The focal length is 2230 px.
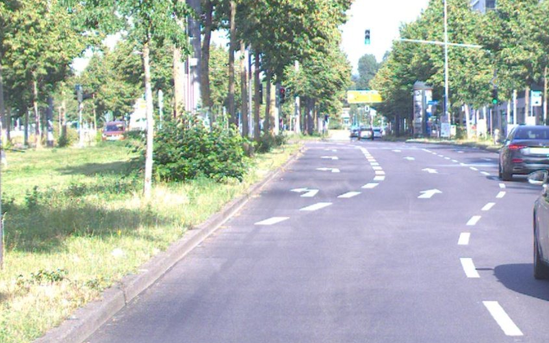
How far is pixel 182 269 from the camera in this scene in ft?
72.6

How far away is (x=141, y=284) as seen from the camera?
61.1 feet

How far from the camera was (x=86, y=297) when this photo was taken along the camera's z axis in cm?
1695

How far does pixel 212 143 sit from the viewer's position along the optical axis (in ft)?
148

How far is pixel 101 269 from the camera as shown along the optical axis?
64.4 ft

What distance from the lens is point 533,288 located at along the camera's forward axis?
2013cm

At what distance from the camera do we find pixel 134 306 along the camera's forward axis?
1744 centimetres

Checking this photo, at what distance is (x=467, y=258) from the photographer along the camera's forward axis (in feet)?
79.2

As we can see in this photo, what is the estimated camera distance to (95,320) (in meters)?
15.4
